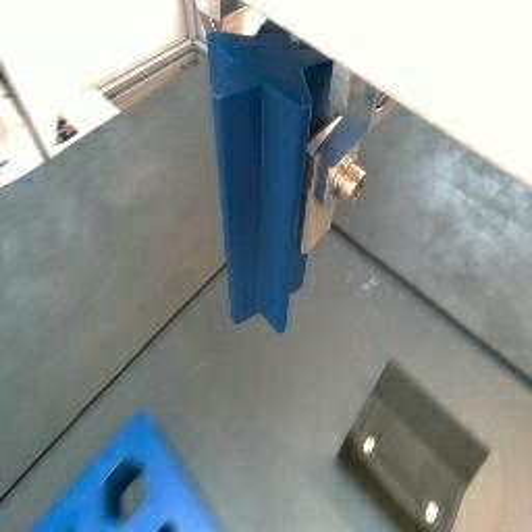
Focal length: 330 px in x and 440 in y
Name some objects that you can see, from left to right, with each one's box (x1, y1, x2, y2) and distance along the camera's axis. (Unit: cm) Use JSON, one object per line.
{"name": "blue board with holes", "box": [31, 411, 218, 532], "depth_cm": 30.7}
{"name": "blue board with holes", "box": [208, 31, 332, 332], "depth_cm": 9.2}
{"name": "grey metal angle bracket", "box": [339, 362, 488, 532], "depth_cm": 37.0}

